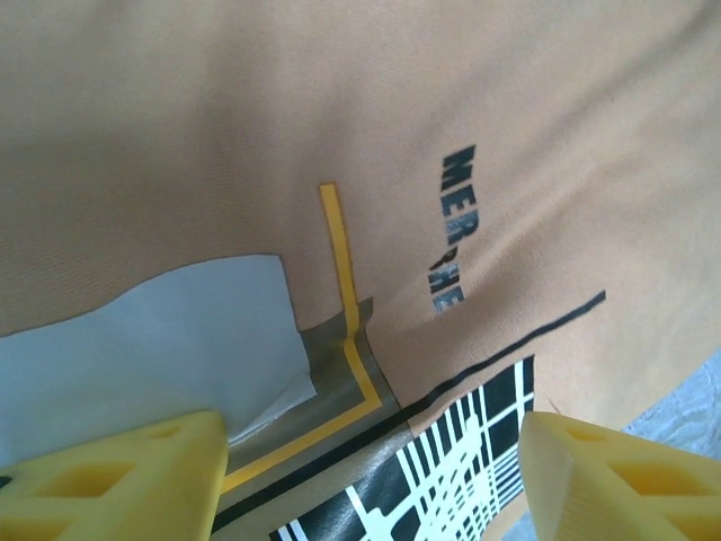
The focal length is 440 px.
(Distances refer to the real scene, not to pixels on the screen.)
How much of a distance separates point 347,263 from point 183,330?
1.32 inches

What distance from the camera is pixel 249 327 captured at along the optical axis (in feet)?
0.27

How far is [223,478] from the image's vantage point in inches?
3.49

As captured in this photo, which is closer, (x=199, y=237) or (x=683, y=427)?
(x=199, y=237)

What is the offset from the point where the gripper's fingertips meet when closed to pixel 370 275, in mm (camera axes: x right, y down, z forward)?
(0, -34, 2)

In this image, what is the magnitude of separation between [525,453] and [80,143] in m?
0.10

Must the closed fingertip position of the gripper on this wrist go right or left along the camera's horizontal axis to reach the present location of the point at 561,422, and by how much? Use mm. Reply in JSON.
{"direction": "right", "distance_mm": 36}

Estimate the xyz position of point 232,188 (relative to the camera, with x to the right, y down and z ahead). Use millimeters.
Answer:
(-23, -14, 74)

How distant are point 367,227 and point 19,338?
0.06m

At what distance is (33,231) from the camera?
0.06 m

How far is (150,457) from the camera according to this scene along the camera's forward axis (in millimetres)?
71

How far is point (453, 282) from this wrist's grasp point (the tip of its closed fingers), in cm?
4.1

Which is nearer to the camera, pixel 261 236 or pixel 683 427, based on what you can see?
pixel 261 236

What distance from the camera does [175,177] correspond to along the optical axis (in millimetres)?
70

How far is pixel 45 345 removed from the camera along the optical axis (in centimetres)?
6.8

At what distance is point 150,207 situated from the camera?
7.0cm

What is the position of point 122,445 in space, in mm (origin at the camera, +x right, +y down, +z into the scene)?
(-41, 30, 74)

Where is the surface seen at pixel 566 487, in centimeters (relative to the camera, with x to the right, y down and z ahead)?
(3.3, 3.6, 7.3)

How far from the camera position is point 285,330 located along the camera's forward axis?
8.7 cm

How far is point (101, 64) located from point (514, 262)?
99 mm

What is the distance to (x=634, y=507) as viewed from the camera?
0.187ft

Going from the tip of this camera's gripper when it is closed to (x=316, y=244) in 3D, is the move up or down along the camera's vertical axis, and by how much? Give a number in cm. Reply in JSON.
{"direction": "up", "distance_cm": 4.0}

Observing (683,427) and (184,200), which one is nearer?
(184,200)

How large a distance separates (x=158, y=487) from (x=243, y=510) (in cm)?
3.0

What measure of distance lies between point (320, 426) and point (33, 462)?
51mm
